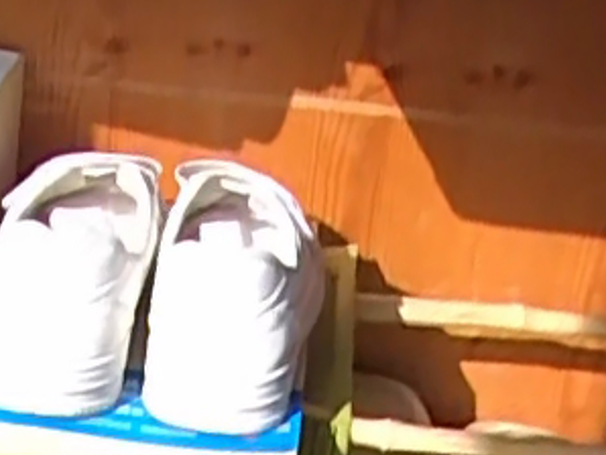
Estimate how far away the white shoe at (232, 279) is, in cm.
52.6
